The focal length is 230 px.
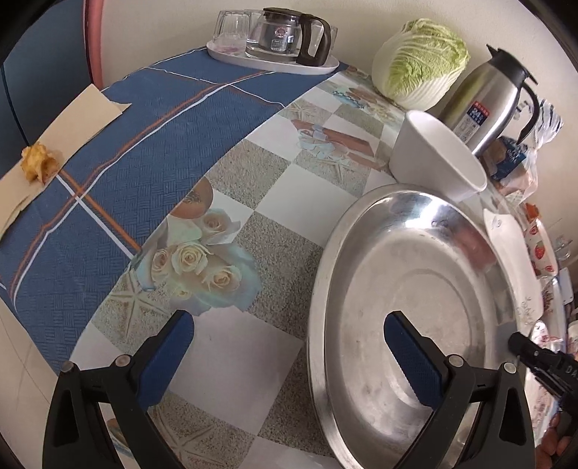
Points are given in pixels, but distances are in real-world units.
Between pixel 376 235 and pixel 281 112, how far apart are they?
0.17 metres

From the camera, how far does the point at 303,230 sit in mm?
156

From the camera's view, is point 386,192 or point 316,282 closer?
point 316,282

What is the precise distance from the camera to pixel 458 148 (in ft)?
0.68

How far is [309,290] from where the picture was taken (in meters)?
0.14

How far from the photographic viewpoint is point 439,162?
0.16 metres

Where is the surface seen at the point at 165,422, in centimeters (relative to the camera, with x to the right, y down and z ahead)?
(-6.4, 9.7, 7.4)

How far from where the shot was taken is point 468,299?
0.16m

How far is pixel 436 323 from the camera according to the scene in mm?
143

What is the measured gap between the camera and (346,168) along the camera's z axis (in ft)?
0.67

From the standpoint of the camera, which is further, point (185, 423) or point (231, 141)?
point (231, 141)

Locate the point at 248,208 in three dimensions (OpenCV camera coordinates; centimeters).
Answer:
(-2.8, -1.8, 15.5)

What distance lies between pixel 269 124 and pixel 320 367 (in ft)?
0.69

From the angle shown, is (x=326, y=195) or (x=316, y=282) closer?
(x=316, y=282)

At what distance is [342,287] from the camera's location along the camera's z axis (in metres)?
0.14

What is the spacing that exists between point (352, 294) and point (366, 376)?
2.16 inches

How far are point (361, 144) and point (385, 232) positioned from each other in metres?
0.12
